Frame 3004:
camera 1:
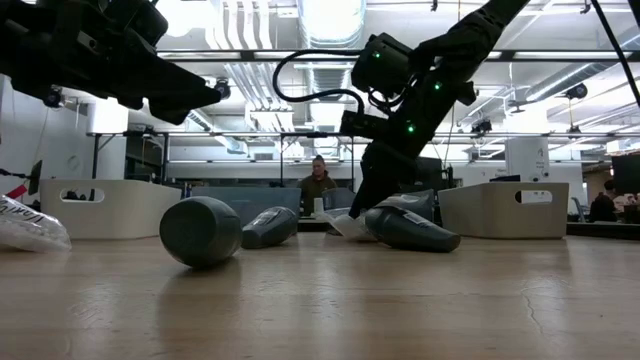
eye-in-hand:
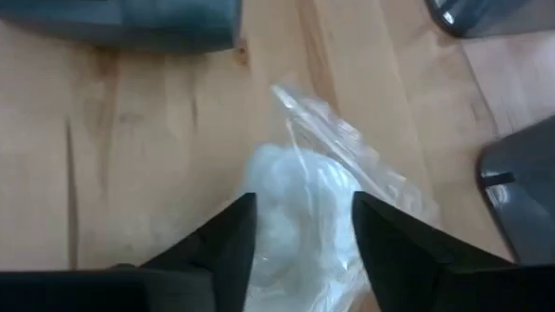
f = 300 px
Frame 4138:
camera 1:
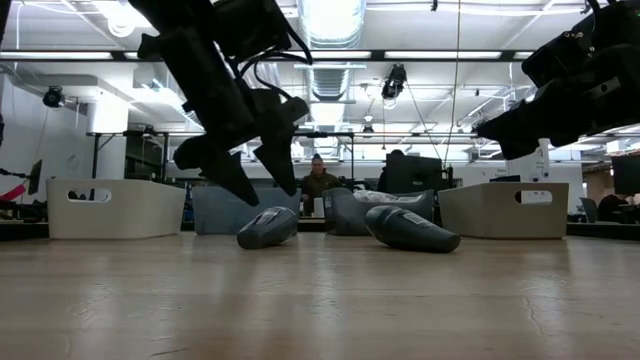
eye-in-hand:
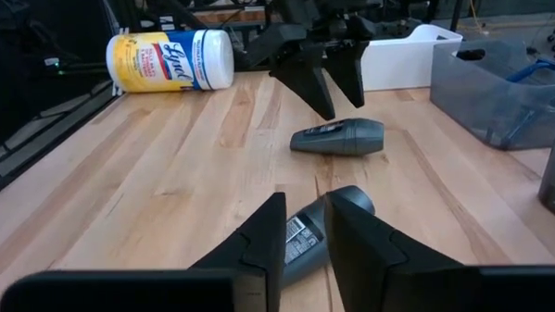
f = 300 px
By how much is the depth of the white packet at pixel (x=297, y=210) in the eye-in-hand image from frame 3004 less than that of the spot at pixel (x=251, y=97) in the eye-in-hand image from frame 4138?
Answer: 40.5 centimeters
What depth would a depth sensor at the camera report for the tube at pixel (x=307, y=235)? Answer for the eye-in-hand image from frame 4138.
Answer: 21.8 centimeters
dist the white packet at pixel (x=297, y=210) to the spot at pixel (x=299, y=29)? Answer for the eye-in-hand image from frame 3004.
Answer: 10.3 centimeters
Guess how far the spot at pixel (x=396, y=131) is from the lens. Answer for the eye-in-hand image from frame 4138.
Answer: 40.4 centimeters
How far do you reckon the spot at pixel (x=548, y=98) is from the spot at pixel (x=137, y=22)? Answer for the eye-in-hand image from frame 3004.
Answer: 24.9 centimeters
